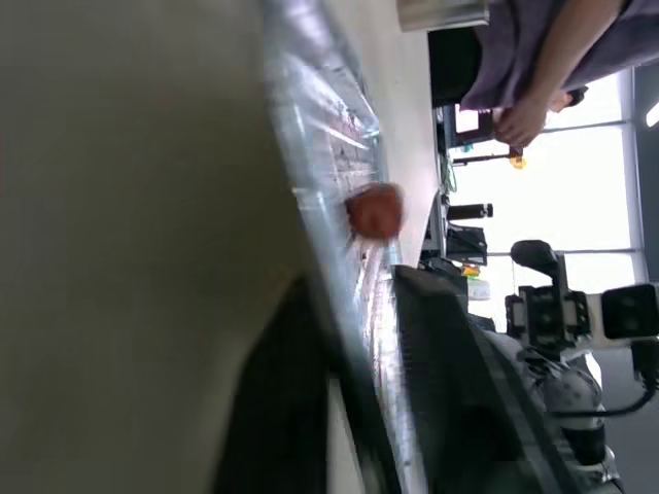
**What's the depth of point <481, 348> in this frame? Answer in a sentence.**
The depth of point <481, 348> is 0.065 m.

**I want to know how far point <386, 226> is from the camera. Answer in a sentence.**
Looking through the camera, point <386, 226> is about 0.089 m away.

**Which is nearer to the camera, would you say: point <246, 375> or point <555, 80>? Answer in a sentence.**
Point <246, 375> and point <555, 80> differ in depth, and the closer of them is point <246, 375>.

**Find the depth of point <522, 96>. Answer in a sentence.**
Looking through the camera, point <522, 96> is about 0.883 m away.

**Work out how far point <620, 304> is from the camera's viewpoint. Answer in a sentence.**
From the lens, point <620, 304> is about 0.332 m away.

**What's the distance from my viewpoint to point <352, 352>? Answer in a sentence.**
Along the camera's viewing axis, point <352, 352> is 0.069 m out.

